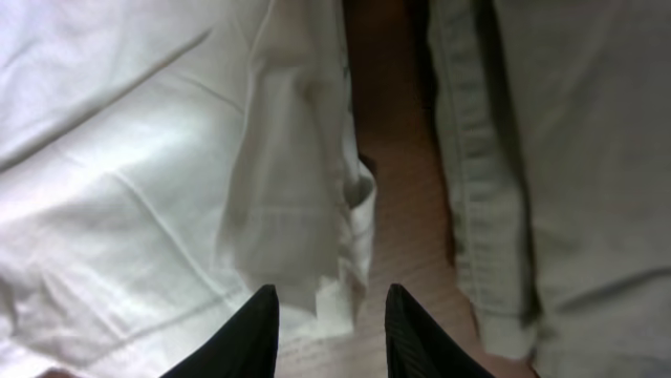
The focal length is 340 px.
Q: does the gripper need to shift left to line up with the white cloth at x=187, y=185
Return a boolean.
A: true
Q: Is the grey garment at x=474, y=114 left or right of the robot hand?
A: right
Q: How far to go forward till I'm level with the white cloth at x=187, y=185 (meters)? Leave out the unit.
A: 0.070
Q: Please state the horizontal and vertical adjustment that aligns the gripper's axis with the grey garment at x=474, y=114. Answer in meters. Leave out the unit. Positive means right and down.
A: 0.053, -0.043
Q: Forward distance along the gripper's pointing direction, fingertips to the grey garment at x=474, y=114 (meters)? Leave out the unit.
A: 0.056
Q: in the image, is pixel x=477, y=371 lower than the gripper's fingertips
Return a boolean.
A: true
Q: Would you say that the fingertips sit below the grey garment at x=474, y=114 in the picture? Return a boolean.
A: true
